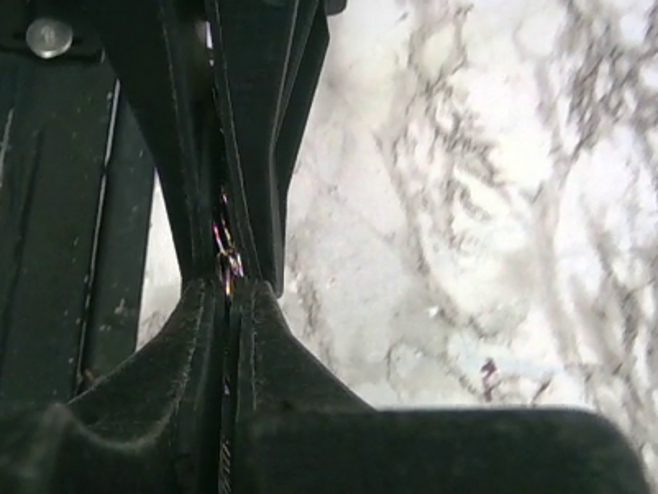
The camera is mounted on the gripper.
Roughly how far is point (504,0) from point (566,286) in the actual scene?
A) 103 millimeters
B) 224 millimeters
B) 224 millimeters
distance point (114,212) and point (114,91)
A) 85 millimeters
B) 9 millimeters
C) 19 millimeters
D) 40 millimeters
A) 85 millimeters
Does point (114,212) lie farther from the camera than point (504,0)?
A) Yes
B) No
B) No
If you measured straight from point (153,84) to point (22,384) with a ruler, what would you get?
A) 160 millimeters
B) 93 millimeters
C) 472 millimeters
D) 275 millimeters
D) 275 millimeters
